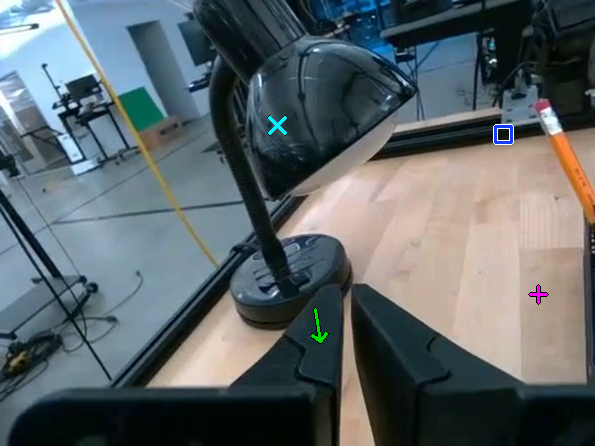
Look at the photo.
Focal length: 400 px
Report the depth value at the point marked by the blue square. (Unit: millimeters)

roughly 578 millimetres

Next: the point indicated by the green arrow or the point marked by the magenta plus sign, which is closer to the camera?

the point indicated by the green arrow

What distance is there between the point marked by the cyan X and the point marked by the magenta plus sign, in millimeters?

roughly 238 millimetres

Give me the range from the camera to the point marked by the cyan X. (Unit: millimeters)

roughly 265 millimetres

